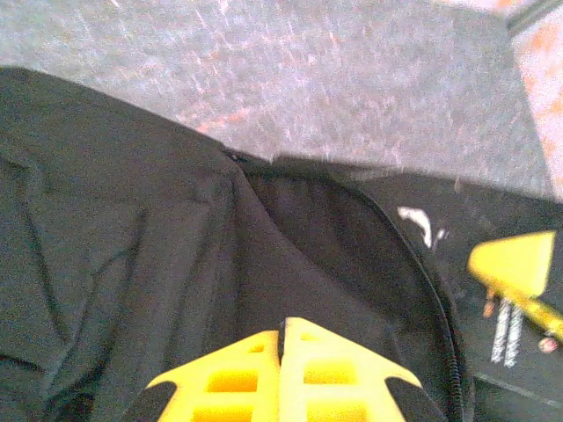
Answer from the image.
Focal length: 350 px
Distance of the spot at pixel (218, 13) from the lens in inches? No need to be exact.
18 inches

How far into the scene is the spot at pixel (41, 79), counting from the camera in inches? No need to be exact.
11 inches

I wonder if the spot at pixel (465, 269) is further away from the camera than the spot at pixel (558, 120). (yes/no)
No

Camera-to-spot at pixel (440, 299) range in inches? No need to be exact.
7 inches

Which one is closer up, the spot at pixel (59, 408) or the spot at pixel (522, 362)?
The spot at pixel (522, 362)

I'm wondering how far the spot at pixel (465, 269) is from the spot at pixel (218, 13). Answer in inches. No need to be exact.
17 inches

